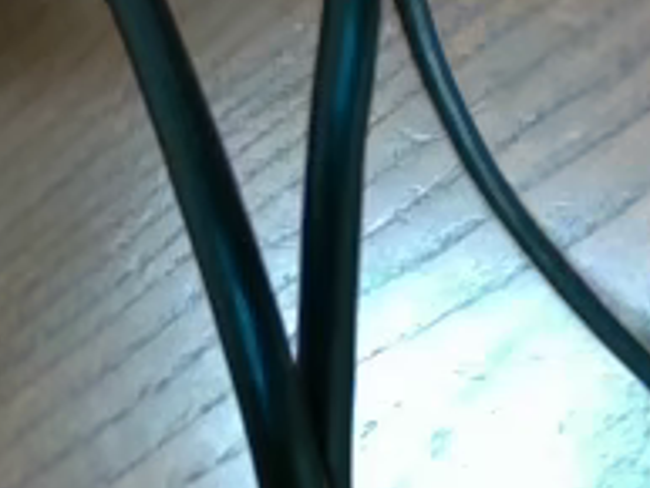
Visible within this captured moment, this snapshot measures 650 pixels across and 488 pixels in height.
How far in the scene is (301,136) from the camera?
0.178 meters

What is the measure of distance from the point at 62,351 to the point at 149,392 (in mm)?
16

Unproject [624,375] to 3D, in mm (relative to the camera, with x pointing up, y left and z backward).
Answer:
(-24, -54, -198)

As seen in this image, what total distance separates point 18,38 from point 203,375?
63 mm

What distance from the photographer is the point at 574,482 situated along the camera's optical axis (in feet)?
0.663

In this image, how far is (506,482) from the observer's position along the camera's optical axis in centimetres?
20.0

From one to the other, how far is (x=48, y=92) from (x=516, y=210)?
0.260 ft

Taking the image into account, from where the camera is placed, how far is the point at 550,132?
0.604 feet

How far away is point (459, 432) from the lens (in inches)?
7.71

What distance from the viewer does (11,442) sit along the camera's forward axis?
18.4 cm

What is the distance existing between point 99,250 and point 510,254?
69mm

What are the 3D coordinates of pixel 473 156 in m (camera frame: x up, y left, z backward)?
(0.015, -0.025, -0.182)

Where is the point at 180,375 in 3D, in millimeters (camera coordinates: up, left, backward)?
(-22, 24, -186)

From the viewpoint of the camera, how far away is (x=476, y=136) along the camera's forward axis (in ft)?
0.596

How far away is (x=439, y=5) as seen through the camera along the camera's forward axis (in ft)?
0.576

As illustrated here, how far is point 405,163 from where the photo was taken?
182 mm

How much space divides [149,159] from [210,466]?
0.180 ft

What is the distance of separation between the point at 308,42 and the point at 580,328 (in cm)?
7.0
